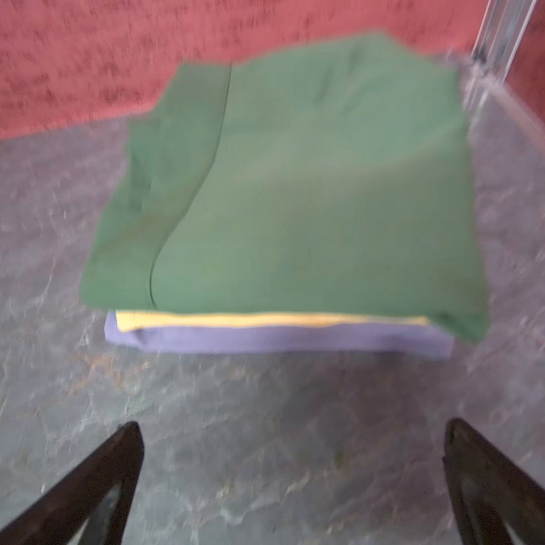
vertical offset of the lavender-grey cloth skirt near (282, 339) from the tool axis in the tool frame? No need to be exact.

down: 3 cm

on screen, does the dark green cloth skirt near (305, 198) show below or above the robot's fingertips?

above

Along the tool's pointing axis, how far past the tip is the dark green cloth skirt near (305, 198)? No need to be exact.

9 cm

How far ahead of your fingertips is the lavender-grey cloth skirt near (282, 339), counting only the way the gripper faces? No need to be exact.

8 cm

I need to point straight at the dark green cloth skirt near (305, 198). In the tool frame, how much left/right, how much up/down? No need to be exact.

right: 1 cm and up: 5 cm

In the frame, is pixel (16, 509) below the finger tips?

yep

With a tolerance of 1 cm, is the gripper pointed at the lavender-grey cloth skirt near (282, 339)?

nope

